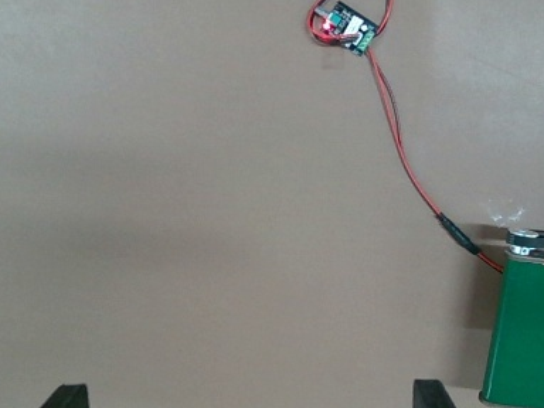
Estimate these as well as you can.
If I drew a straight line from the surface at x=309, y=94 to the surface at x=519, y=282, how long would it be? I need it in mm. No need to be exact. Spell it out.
Two hundred eighty millimetres.
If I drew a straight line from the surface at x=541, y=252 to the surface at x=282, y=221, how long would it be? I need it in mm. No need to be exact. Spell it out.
Two hundred sixty-two millimetres.
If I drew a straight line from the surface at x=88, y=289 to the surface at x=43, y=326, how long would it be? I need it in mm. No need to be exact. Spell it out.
Seventy-one millimetres.
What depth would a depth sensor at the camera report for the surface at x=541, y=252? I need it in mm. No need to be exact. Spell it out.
Five hundred twenty-six millimetres.
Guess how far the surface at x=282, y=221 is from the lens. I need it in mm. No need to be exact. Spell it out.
Five hundred ninety-six millimetres.
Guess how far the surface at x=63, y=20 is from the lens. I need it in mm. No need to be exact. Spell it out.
Five hundred sixty-seven millimetres.
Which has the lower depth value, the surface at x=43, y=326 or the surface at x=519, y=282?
The surface at x=519, y=282.
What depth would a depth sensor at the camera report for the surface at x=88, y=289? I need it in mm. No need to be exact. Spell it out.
Six hundred twenty-five millimetres.
